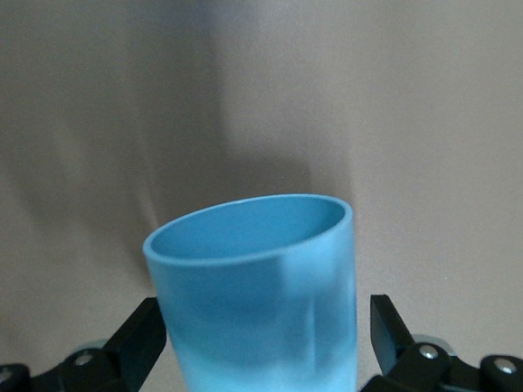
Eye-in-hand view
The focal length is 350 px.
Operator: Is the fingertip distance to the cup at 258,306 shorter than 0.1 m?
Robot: Yep.
